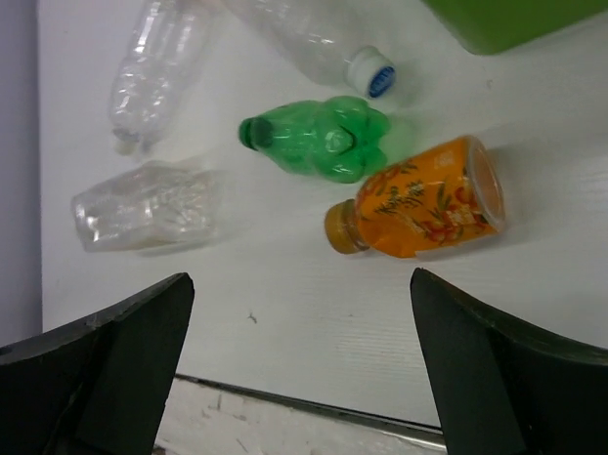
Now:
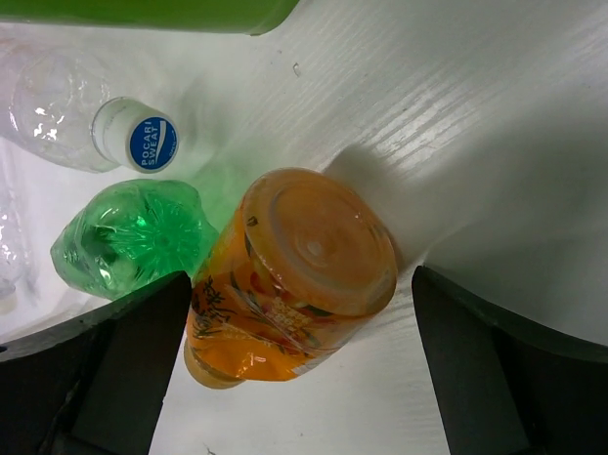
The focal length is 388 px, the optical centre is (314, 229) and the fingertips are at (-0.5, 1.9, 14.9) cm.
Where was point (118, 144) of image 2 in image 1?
[367, 74]
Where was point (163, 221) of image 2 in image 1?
[370, 132]
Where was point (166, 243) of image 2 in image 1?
[365, 145]
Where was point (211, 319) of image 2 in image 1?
[401, 204]
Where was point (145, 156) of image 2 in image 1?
[374, 87]
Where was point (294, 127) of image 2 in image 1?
[467, 117]
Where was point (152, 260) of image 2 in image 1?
[355, 150]
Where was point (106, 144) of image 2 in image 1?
[355, 72]
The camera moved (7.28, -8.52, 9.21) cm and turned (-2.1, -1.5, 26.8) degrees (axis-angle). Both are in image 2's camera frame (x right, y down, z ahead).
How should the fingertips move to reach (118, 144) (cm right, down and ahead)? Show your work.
Match in image 1: (367, 74)
Lens distortion: small
With the camera's turn undone = (367, 74) rotated by (2.1, 1.5, -26.8) degrees = (298, 48)
Parallax in x = 298 − 118 = 180 px
Pixels from centre = 298 − 314 = -16 px
Depth = (focal length × move right − pixels from centre × move ahead) / parallax = (388 × 7.28 − (-16) × 9.21) / 180 = (2824.64 − (-147.36)) / 180 = 2972 / 180 = 16.5 cm
Right of the camera = (x − centre x) × depth / focal length = (118 − 314) × 16.5 / 388 = -8.3 cm
Down from the camera = (y − centre y) × depth / focal length = (144 − 229) × 16.5 / 388 = -3.6 cm
From the fingertips = (right, down, depth) − fingertips = (-8.3, -3.6, 16.5) − (-0.5, 1.9, 14.9) = (-7.8, -5.5, 1.6) cm
Would closing now pinch that exact spot? no
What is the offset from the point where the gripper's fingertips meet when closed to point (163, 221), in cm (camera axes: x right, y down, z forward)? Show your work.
Match in image 1: (370, 132)
Lens distortion: small
With the camera's turn undone = (370, 132) rotated by (2.1, 1.5, -26.8) degrees = (327, 100)
Parallax in x = 327 − 163 = 164 px
Pixels from centre = 327 − 314 = 13 px
Depth = (focal length × move right − pixels from centre × move ahead) / parallax = (388 × 7.28 − 13 × 9.21) / 164 = (2824.64 − 119.73) / 164 = 2704.91 / 164 = 16.5 cm
Right of the camera = (x − centre x) × depth / focal length = (163 − 314) × 16.5 / 388 = -6.4 cm
Down from the camera = (y − centre y) × depth / focal length = (221 − 229) × 16.5 / 388 = -0.3 cm
From the fingertips = (right, down, depth) − fingertips = (-6.4, -0.3, 16.5) − (-0.5, 1.9, 14.9) = (-5.9, -2.2, 1.6) cm
Would closing now pinch that exact spot? no
